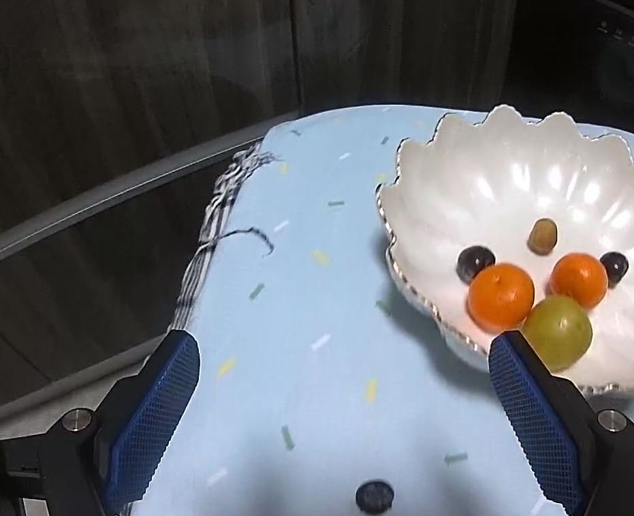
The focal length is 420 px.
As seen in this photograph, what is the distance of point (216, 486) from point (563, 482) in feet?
0.700

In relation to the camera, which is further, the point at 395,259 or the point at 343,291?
the point at 343,291

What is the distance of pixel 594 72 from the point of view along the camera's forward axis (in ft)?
1.627

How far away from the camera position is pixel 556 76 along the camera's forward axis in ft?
1.854

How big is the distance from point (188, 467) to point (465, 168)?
12.68 inches

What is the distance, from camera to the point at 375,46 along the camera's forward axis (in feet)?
1.825

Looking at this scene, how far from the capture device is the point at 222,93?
497 mm

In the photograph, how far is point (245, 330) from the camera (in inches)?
11.51

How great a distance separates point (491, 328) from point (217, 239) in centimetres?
22.6

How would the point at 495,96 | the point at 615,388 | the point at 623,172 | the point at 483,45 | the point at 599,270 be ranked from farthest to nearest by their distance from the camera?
the point at 495,96 → the point at 483,45 → the point at 623,172 → the point at 599,270 → the point at 615,388

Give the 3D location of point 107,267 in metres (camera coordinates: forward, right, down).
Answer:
(0.578, -0.318, 0.019)

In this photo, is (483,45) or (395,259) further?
(483,45)

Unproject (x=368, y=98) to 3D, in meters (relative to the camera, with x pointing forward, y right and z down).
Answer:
(0.619, 0.079, -0.250)

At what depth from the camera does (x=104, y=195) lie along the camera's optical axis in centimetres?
50.4

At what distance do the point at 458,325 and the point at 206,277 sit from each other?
7.51 inches

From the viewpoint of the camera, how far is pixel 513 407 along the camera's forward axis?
0.092m

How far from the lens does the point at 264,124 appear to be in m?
0.562

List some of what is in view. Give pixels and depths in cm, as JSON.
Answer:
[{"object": "light-blue cloth", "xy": [295, 236], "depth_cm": 35.0}, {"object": "dark berry", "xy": [374, 497], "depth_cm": 20.4}]
